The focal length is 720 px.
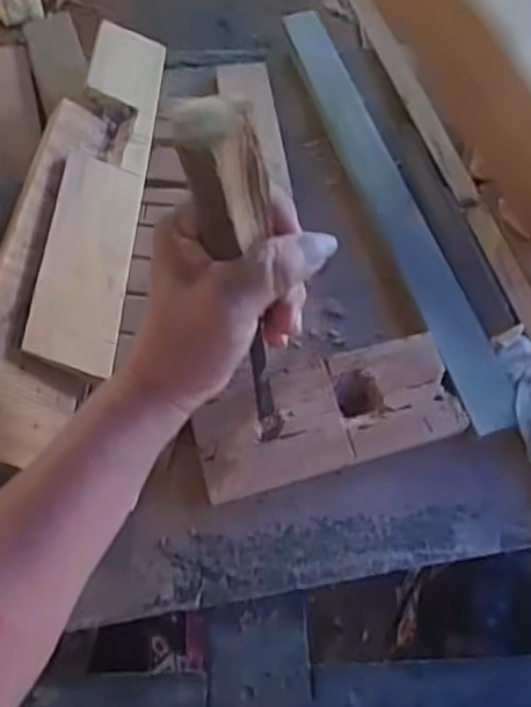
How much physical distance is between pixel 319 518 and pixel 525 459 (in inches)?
5.38

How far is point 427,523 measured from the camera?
17.69 inches

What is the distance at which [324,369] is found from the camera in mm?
461

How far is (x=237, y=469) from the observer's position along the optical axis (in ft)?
1.415

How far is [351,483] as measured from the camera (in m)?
0.455

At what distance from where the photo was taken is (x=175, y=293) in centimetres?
31.1

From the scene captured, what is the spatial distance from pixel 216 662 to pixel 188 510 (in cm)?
8.5

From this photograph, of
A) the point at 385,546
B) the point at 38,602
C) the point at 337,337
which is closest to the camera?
the point at 38,602

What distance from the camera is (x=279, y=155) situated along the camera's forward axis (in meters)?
0.544

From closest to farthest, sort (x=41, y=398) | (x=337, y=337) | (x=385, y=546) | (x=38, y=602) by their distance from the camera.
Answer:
(x=38, y=602) < (x=41, y=398) < (x=385, y=546) < (x=337, y=337)

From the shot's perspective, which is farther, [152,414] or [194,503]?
[194,503]

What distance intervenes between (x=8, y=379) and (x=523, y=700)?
13.54 inches

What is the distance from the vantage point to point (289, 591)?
42.9cm

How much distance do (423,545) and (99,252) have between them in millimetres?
265

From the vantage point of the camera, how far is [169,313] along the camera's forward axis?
1.021ft

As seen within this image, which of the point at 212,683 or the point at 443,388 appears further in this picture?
the point at 443,388

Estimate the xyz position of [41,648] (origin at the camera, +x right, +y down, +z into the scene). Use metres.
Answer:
(-0.097, 0.127, 0.318)

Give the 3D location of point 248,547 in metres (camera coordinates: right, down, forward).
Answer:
(-0.010, 0.115, 0.435)

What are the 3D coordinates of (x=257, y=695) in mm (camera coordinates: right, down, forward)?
(-4, 190, 414)

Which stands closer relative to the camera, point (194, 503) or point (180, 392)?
point (180, 392)

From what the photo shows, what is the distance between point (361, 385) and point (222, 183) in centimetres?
23.0

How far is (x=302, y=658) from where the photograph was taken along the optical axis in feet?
1.395

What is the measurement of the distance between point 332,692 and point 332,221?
12.09 inches
